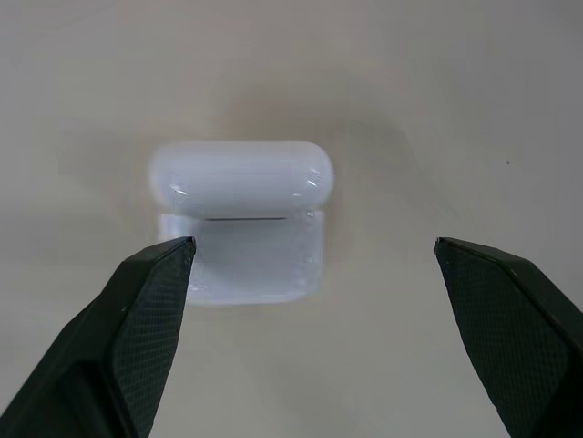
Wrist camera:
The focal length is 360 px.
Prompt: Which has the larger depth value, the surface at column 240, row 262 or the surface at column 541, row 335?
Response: The surface at column 240, row 262, by depth.

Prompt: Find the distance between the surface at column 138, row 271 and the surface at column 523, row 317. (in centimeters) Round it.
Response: It comes to 7 cm.

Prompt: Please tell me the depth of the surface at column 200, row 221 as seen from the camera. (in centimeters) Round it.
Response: Roughly 11 cm.

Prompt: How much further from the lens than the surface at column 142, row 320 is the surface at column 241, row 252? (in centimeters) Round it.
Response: Something like 4 cm.

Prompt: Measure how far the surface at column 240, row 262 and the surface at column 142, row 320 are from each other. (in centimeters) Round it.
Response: It comes to 5 cm.

